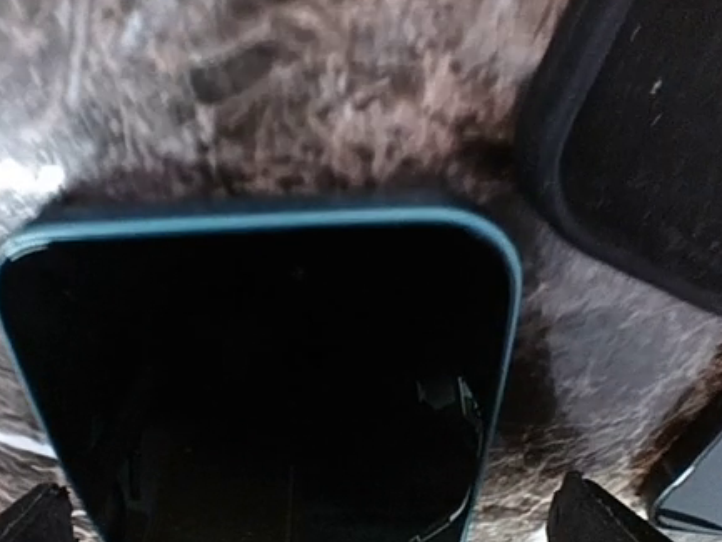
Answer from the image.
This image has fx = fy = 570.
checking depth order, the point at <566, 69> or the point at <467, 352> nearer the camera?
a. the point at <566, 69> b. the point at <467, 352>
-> a
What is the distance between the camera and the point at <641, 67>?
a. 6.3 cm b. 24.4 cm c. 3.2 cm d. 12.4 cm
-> a
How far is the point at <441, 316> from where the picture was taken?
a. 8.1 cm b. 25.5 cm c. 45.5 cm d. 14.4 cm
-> a
